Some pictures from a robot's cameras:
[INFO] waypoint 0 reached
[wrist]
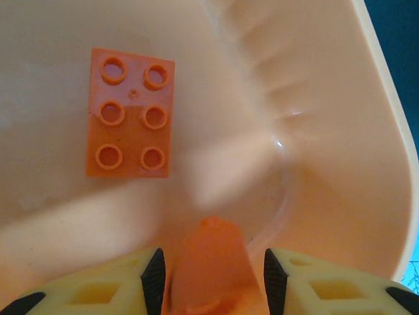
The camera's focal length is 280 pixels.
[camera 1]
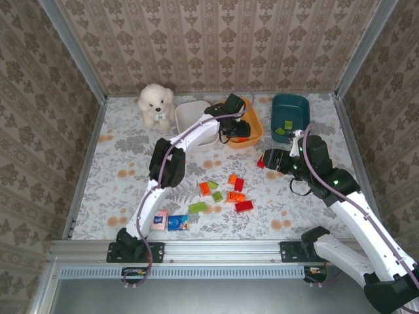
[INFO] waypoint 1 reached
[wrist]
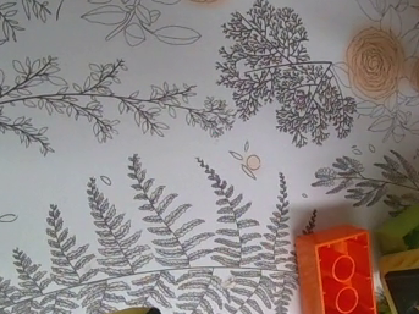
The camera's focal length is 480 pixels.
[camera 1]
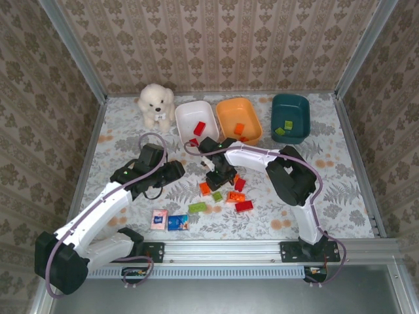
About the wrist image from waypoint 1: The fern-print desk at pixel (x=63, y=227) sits 20.2 cm from the camera.
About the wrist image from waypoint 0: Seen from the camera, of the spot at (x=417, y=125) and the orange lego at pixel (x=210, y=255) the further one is the spot at (x=417, y=125).
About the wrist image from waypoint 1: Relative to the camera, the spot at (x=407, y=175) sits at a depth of 26.2 cm.
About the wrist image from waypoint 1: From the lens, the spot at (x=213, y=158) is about 22.2 cm away.
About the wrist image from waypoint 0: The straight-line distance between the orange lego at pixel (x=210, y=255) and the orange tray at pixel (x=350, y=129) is 7.3 cm.
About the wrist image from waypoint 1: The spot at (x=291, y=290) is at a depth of 23.9 cm.
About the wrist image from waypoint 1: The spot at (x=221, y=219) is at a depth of 22.5 cm.
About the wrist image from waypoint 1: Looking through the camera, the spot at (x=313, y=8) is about 23.7 cm away.
